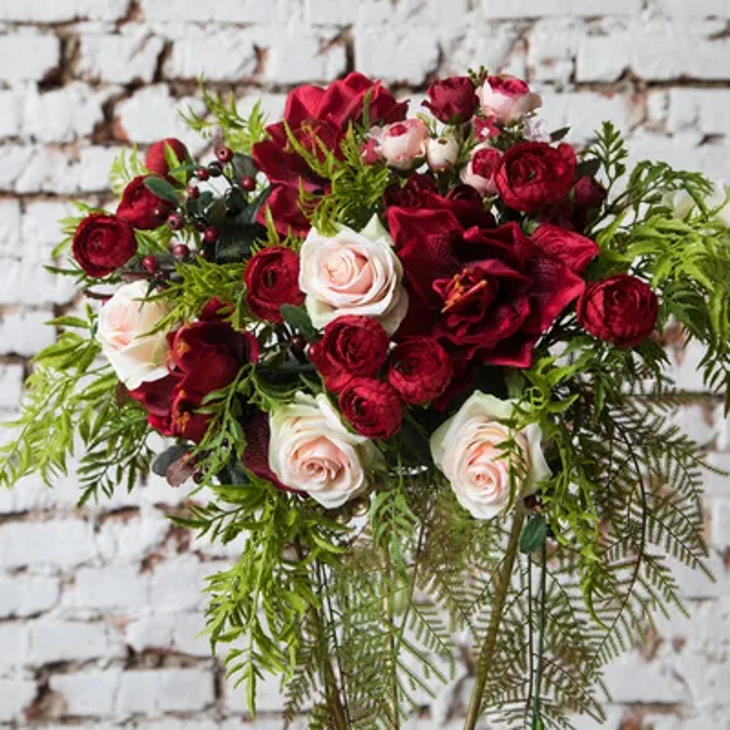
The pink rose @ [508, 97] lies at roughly 1.3 m from the camera.
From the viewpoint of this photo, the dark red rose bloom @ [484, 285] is 1.2 m away.
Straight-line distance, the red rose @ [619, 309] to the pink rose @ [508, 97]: 0.2 m.
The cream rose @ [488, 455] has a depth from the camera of 1.2 m.
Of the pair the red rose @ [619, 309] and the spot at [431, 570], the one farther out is the spot at [431, 570].
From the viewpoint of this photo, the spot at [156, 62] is 2.1 m away.
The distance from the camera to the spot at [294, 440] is 1.2 m.
